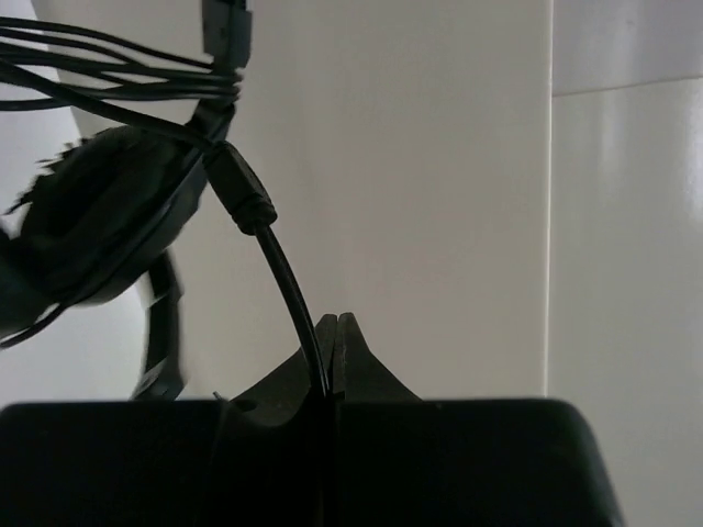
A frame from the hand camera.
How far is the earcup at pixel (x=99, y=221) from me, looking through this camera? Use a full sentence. Measured from the camera, the earcup at pixel (x=99, y=221) is 187 millimeters away.
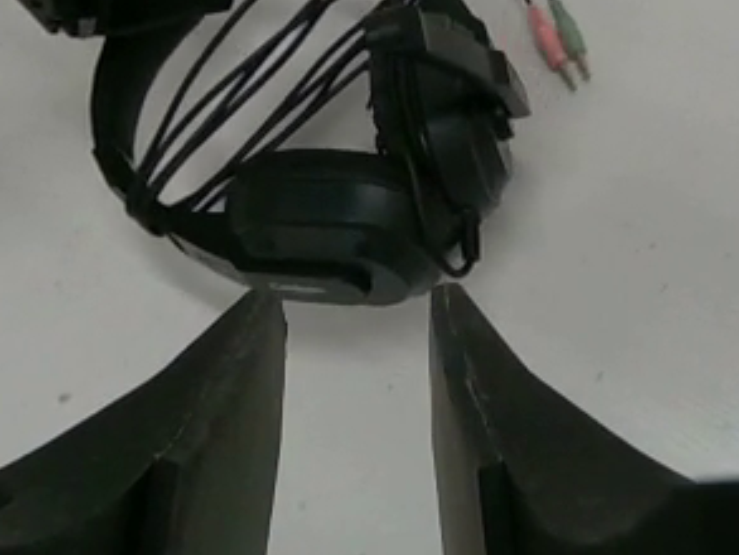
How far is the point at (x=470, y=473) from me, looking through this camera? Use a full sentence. Measured from the camera, the point at (x=470, y=473) is 84 millimeters away.
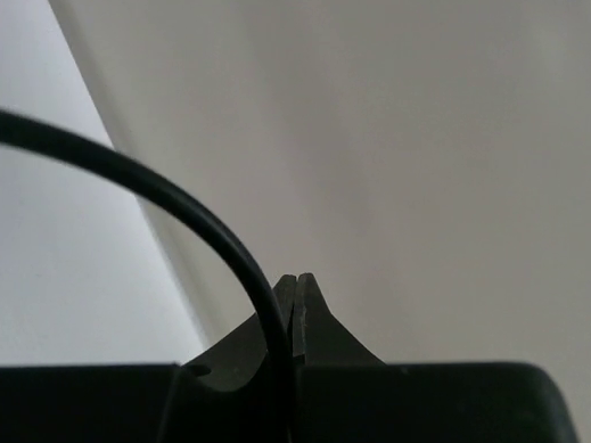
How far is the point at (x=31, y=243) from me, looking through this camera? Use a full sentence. Measured from the camera, the point at (x=31, y=243) is 459 millimeters away.
